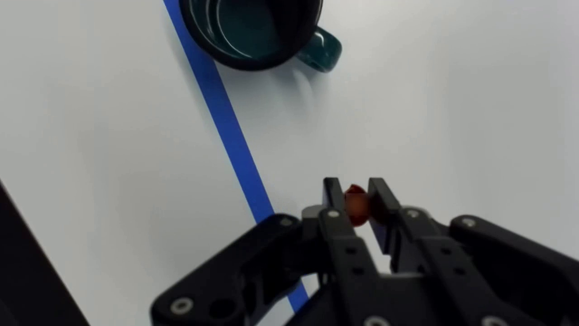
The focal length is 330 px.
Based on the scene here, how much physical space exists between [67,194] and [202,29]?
0.810ft

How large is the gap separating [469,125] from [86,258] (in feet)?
1.471

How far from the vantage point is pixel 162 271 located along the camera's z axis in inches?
15.09

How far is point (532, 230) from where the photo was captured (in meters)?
0.388

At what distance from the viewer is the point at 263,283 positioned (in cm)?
10.6

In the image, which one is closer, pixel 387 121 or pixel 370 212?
pixel 370 212

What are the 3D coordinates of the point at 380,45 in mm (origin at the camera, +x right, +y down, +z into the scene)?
(90, -120, 334)

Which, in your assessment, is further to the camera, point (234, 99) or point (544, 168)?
point (544, 168)

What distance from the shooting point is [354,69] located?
1.113 ft

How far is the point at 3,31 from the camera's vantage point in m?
0.321

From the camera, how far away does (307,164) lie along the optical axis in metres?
0.361

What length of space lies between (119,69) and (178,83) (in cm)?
5.9

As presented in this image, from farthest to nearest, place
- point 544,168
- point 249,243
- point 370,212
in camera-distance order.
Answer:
point 544,168 > point 370,212 > point 249,243

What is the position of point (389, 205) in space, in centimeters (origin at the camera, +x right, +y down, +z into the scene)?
(4.0, 1.7, 13.6)

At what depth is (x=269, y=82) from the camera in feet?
1.114

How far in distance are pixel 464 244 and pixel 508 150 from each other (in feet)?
1.012

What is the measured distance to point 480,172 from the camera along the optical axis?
0.369m

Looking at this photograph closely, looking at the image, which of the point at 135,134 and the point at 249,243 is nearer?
the point at 249,243

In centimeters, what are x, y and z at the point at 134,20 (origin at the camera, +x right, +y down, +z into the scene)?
(-15.3, -14.0, 32.3)

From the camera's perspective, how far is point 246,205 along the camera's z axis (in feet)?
1.212

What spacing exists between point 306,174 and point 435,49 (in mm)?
185

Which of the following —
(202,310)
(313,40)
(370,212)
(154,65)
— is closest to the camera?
(202,310)

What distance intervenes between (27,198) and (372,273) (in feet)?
1.340
